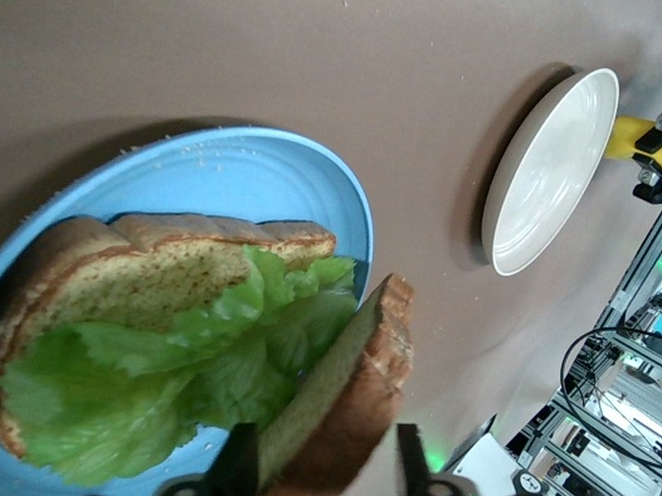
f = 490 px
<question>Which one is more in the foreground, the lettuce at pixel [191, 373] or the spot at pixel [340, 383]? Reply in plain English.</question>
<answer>The spot at pixel [340, 383] is in front.</answer>
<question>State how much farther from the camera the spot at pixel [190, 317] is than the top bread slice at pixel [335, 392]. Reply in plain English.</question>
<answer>Depth difference is 5.6 centimeters.</answer>
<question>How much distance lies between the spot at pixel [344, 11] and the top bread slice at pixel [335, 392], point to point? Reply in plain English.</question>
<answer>~16.7 centimeters</answer>
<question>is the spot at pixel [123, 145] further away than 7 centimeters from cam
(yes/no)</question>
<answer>Yes</answer>
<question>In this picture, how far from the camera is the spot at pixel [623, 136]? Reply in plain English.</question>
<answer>Roughly 49.3 centimeters.</answer>
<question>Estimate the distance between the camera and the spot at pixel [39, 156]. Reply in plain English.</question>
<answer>The depth is 16.2 centimeters.</answer>
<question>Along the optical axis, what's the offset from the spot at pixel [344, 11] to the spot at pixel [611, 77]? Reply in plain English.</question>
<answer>Roughly 18.6 centimeters.</answer>
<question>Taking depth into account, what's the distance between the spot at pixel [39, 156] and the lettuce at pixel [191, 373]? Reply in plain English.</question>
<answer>9.4 centimeters or so.</answer>
